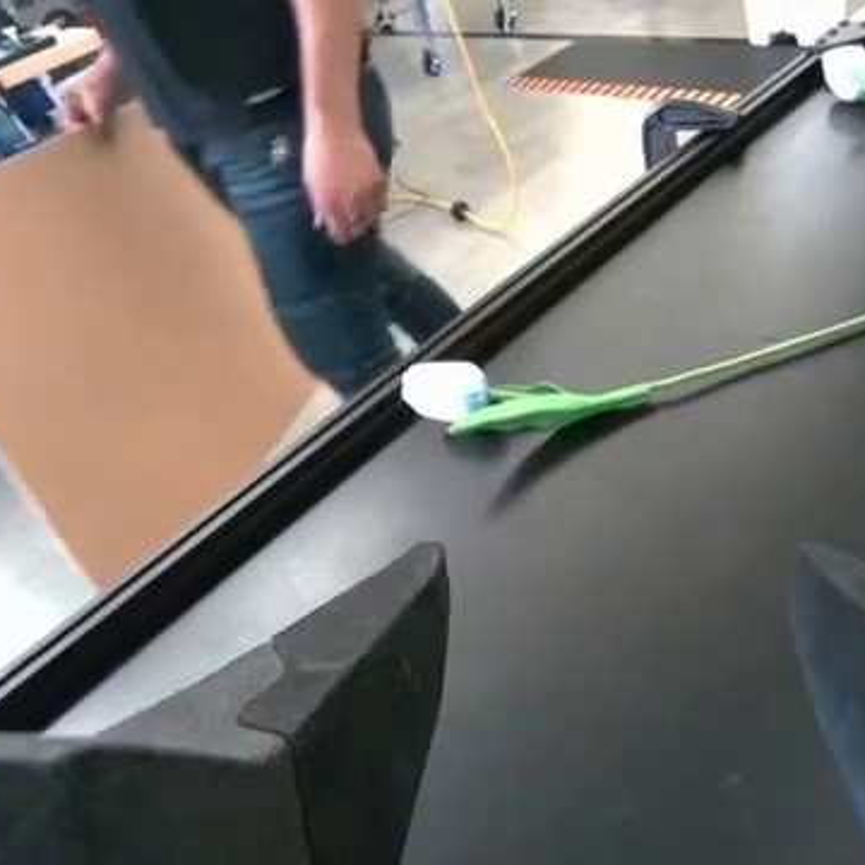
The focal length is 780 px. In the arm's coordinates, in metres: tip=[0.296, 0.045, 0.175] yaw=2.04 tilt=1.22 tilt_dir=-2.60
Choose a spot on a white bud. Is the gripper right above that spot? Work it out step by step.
White bud: at (445, 388)
Going straight down, the gripper lands: below the picture
Error right in the picture: about -0.103 m
Error up in the picture: about 0.272 m
Picture right, in the arm's axes = (cos(yaw), sin(yaw)) = (cos(2.04), sin(2.04)) = (-0.452, 0.892)
Picture up, in the arm's axes = (-sin(yaw), cos(yaw)) = (-0.892, -0.452)
Move = error right * picture right + error up * picture up = -0.103 * (-0.452, 0.892) + 0.272 * (-0.892, -0.452) = (-0.196, -0.215) m
New position = tip + move = (0.296, 0.045) + (-0.196, -0.215) = (0.100, -0.170) m
Length of the move = sqrt((-0.196)^2 + (-0.215)^2) = 0.291 m
Lined up (within 0.02 m)? 0.291 >= 0.02, so no
